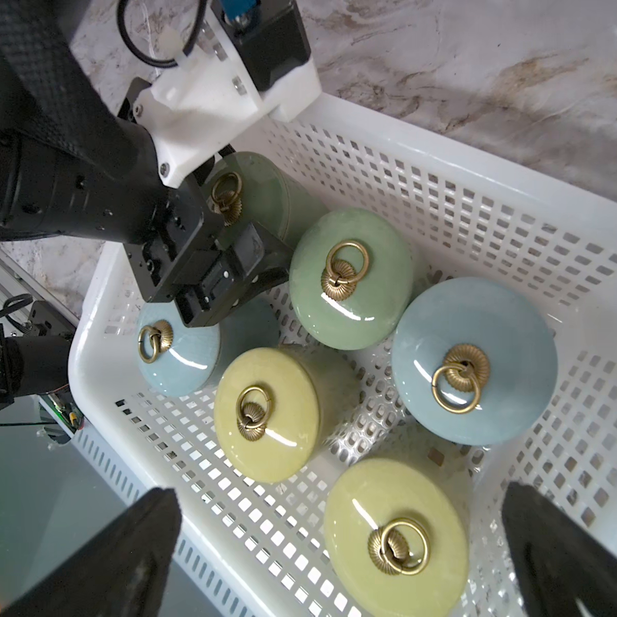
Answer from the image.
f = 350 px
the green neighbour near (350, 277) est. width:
7 cm
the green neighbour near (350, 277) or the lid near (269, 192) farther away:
the lid
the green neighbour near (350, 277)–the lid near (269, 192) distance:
8 cm
